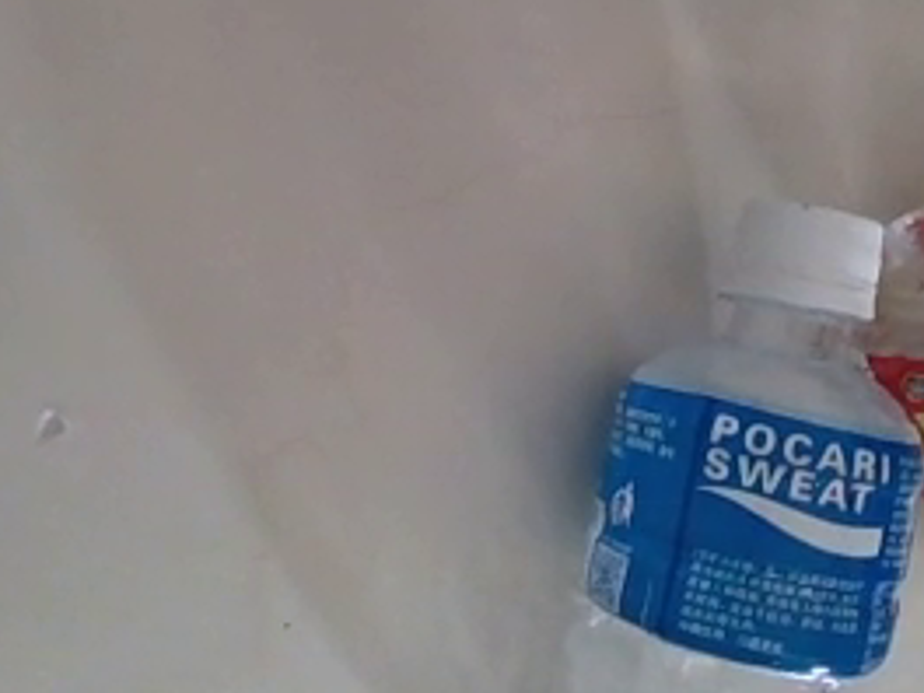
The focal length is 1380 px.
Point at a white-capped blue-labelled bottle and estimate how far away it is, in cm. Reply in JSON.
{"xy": [764, 463], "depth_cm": 25.8}
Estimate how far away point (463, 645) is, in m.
0.290
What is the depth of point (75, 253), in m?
0.248
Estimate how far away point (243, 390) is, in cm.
26.4
